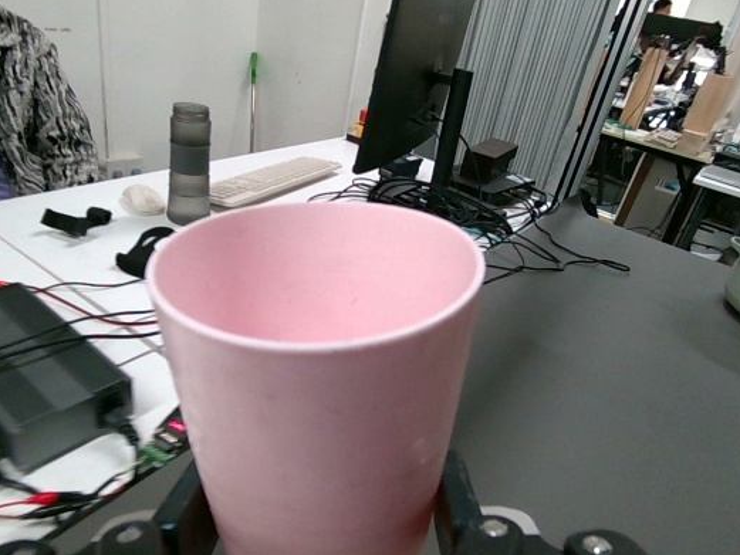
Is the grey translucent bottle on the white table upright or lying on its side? Upright
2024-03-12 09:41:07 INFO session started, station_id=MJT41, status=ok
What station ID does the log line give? The station ID in the log line is MJT41.
Could you estimate how far the spot at column 470, row 196 is from the camera? (Unit: m) Leave out the unit. 1.37
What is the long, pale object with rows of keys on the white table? A computer keyboard
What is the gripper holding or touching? A pink cup
Given the spot at column 352, row 151 and the spot at column 178, row 81, return the one closer to the camera. spot at column 352, row 151
i need the depth for the spot at column 320, row 402
(Unit: m) Leave out the unit. 0.09
How much deeper does the spot at column 147, row 303 sit in the image than the spot at column 364, row 349? (Unit: m) Leave out the unit. 0.69
